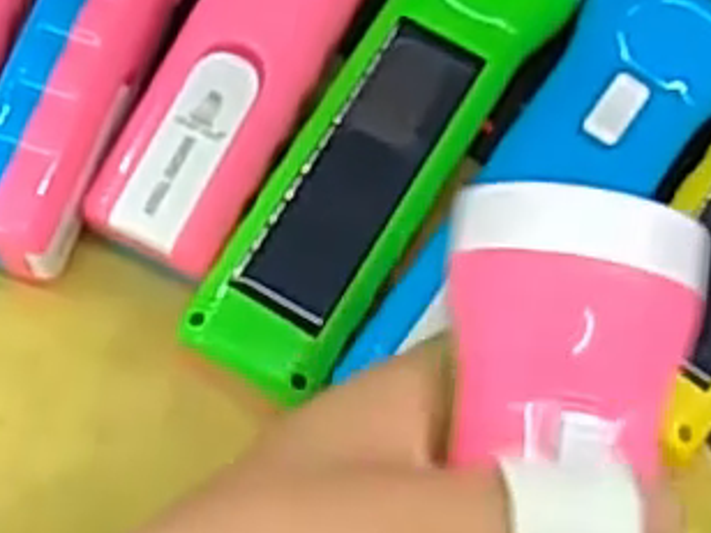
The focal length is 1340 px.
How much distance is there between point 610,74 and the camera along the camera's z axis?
0.37 metres

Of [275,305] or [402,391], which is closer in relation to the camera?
[402,391]

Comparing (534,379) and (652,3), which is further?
(652,3)

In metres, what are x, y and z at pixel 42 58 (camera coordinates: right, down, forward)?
(-0.086, -0.057, 0.362)

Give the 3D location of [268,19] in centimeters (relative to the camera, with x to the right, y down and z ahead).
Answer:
(-2.4, -7.0, 37.6)

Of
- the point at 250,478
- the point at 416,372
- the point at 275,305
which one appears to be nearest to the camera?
the point at 250,478

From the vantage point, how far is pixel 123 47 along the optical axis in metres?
0.37

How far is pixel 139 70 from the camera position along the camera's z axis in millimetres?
377

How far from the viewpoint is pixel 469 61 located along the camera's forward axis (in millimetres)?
374

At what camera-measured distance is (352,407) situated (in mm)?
290

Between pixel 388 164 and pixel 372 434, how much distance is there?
0.10m

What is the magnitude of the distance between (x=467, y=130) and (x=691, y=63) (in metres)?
0.06

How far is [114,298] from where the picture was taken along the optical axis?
383mm

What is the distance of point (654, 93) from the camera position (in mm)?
372

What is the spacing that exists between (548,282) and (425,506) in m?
0.06

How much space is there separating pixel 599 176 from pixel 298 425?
126 mm

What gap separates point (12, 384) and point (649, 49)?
0.656ft

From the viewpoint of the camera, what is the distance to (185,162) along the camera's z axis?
36.4 cm

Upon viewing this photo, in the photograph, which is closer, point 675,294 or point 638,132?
point 675,294

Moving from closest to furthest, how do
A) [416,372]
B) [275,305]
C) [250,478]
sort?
[250,478], [416,372], [275,305]

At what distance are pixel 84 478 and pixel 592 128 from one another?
16.8 cm

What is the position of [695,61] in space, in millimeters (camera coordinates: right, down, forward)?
(94, -57, 377)

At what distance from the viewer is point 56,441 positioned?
0.37 m
